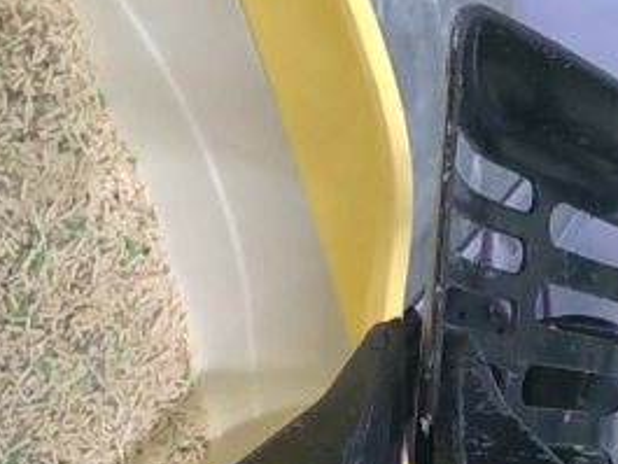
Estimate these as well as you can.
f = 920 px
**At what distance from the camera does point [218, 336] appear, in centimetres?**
40.5

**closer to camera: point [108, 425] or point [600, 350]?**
point [600, 350]

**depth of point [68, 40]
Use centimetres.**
34.9

